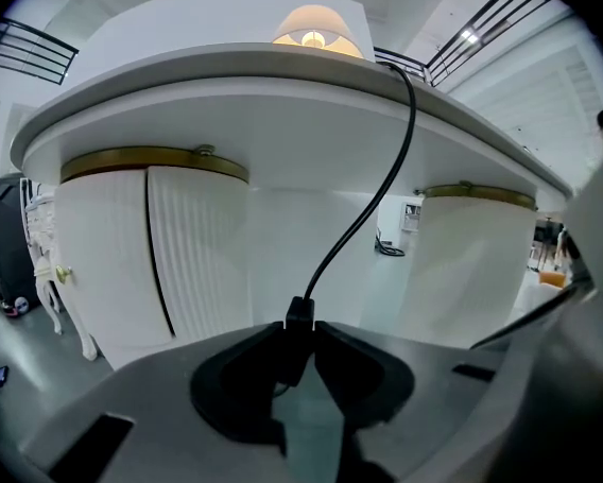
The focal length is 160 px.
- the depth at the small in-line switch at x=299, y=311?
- 10 cm
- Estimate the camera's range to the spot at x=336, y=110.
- 10 cm
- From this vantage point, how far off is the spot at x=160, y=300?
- 15 cm
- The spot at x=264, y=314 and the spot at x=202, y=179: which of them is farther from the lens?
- The spot at x=264, y=314
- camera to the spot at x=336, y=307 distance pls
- 69 cm
